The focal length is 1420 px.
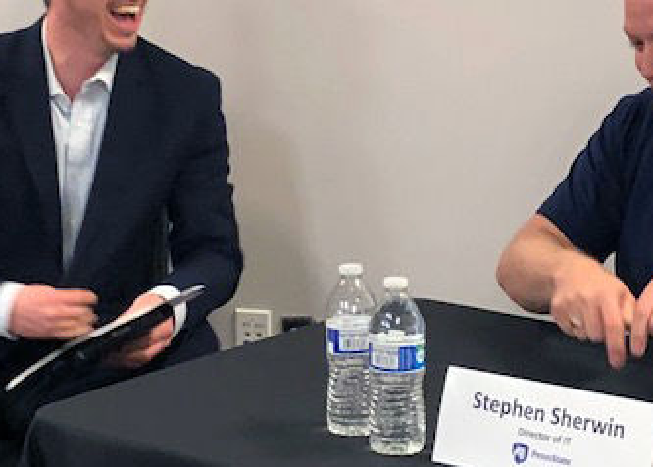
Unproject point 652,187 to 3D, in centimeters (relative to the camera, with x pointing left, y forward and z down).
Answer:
(-49, 214, -7)

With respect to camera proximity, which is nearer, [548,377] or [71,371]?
[548,377]

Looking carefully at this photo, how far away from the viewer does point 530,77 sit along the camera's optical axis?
2.86 m

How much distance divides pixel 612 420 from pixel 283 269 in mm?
1931

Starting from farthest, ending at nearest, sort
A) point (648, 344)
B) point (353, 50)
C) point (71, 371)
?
point (353, 50) → point (71, 371) → point (648, 344)

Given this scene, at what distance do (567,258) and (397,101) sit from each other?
1.04m

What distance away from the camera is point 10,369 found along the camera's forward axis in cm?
265

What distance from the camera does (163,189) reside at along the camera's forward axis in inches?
107

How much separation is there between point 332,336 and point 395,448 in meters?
0.20

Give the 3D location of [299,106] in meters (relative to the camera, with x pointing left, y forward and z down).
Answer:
(0.06, 3.16, -0.28)

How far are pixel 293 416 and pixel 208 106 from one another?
1.22 metres

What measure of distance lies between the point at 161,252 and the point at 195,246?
0.27 feet

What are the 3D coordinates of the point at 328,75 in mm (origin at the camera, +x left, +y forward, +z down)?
(-5, 3111, -343)

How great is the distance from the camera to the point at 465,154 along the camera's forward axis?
2967 millimetres

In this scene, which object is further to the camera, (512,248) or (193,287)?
(193,287)

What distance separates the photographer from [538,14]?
9.26ft

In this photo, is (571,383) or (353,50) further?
(353,50)

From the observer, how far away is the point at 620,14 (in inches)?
107

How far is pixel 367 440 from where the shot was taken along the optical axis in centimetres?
160

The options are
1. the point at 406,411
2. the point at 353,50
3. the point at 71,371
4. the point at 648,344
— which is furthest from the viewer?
the point at 353,50

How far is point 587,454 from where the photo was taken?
1401 millimetres

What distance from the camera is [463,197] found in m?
2.99

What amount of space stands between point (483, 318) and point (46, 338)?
860 millimetres
